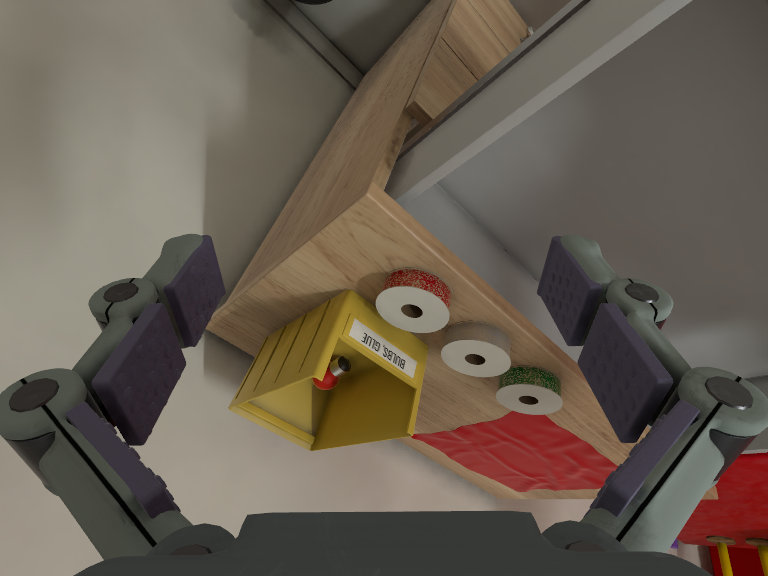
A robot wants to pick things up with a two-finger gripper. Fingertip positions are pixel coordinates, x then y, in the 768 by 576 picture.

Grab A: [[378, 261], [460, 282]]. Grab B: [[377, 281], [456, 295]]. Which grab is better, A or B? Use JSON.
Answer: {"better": "B", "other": "slips"}

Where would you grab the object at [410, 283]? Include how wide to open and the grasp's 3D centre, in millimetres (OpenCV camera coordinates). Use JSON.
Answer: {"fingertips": [[377, 290], [454, 306]], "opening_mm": 90, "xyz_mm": [36, 12, 489]}

